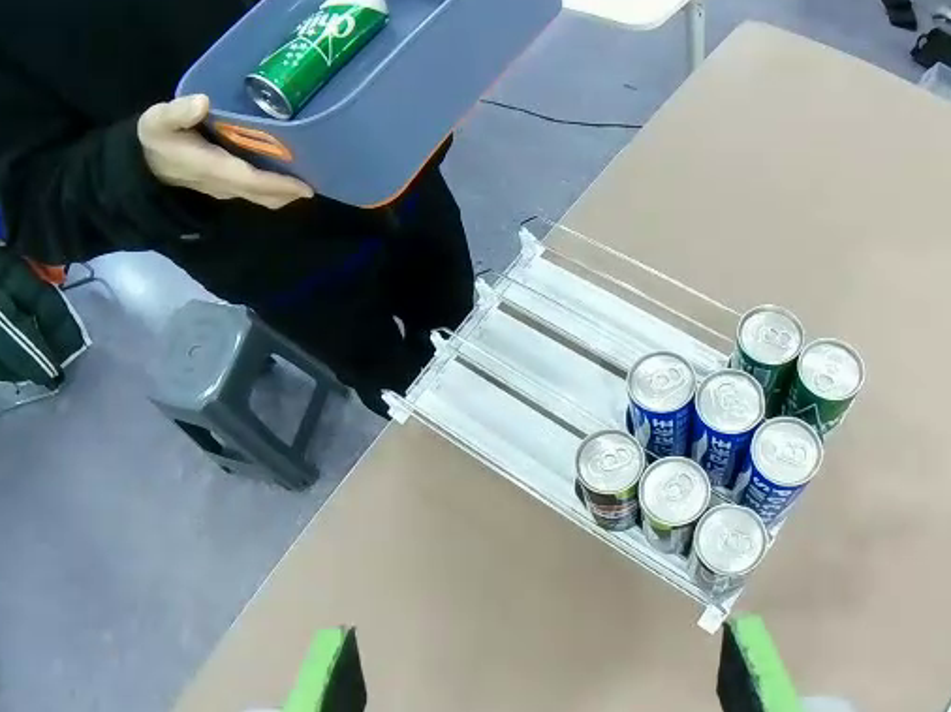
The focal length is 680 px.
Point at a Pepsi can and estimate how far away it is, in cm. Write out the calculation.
Location: (730, 401)
Edges: (695, 426), (752, 430)
Apparent span = sqrt((752 - 695)^2 + (430 - 426)^2) = 57 px
Actual span: about 4.1 cm
Distance = focal length * actual span / apparent span = 680 * 4.1 / 57 = 48.9 cm
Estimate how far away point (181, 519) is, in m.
1.681
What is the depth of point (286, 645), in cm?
60.3
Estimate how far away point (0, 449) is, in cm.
190.3
